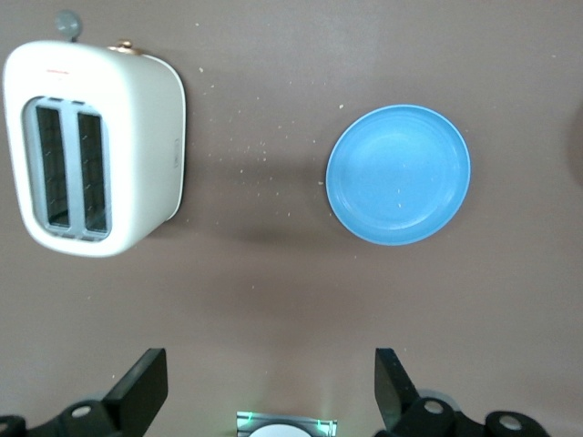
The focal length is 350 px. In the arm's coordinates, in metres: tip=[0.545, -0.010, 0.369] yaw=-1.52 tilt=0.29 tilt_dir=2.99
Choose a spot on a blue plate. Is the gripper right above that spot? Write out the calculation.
Blue plate: pixel (397, 175)
Going straight down, the gripper lands at: (302, 170)
Gap right in the image ≈ 0.137 m
Gap up in the image ≈ -0.005 m
Image right, in the arm's axes = (cos(yaw), sin(yaw)) = (cos(-1.52), sin(-1.52)) = (0.051, -0.999)
Image up, in the arm's axes = (-sin(yaw), cos(yaw)) = (0.999, 0.051)
Move = gap right · image right + gap up · image up = 0.137 · (0.051, -0.999) + (-0.005) · (0.999, 0.051) = (0.002, -0.137) m
Target = tip + move = (0.545, -0.010) + (0.002, -0.137) = (0.547, -0.147) m
Distance to move = √(0.002² + (-0.137)²) = 0.137 m
Lined up (within 0.02 m)? 0.137 ≥ 0.02, so no
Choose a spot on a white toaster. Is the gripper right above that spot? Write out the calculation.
White toaster: pixel (96, 114)
Going straight down, the gripper lands at: (302, 170)
Gap right in the image ≈ -0.197 m
Gap up in the image ≈ 0.094 m
Image right, in the arm's axes = (cos(yaw), sin(yaw)) = (cos(-1.52), sin(-1.52)) = (0.051, -0.999)
Image up, in the arm's axes = (-sin(yaw), cos(yaw)) = (0.999, 0.051)
Move = gap right · image right + gap up · image up = -0.197 · (0.051, -0.999) + 0.094 · (0.999, 0.051) = (0.084, 0.202) m
Target = tip + move = (0.545, -0.010) + (0.084, 0.202) = (0.629, 0.192) m
Distance to move = √(0.084² + 0.202²) = 0.219 m
Lined up (within 0.02 m)? 0.219 ≥ 0.02, so no
